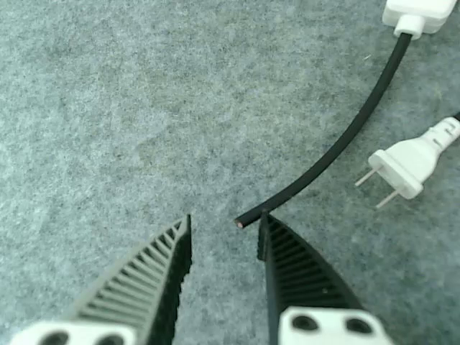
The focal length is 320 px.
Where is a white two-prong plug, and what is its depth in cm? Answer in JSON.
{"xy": [402, 161], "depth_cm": 13.8}
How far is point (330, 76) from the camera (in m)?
0.167
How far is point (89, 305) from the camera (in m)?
0.082
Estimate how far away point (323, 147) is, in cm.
15.8
